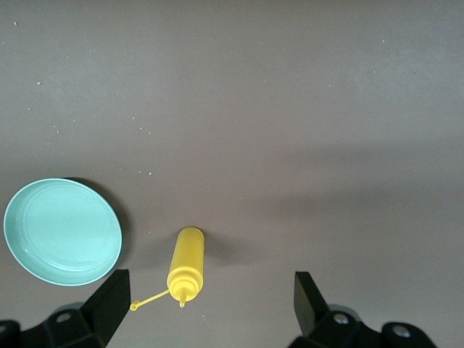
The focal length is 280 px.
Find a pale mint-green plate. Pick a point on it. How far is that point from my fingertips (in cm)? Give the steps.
Where the fingertips would meet: pixel (215, 277), depth ≈ 16.4 cm
Pale mint-green plate: pixel (61, 228), depth ≈ 49.6 cm
Forward = object depth - fingertip depth = 49.6 - 16.4 = 33.2 cm
Right of the fingertips ≈ -29.5 cm
Down from the fingertips ≈ 3.6 cm
Total distance = √(forward² + right² + down²) = √(33.2² + (-29.5)² + 3.6²) = 44.6 cm
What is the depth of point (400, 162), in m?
0.471
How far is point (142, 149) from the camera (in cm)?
46.7
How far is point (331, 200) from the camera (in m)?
0.486
